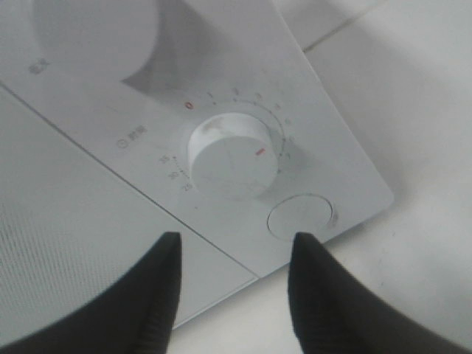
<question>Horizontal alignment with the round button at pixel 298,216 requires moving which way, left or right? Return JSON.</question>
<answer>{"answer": "right"}</answer>
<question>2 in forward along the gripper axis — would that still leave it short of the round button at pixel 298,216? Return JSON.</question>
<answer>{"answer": true}</answer>
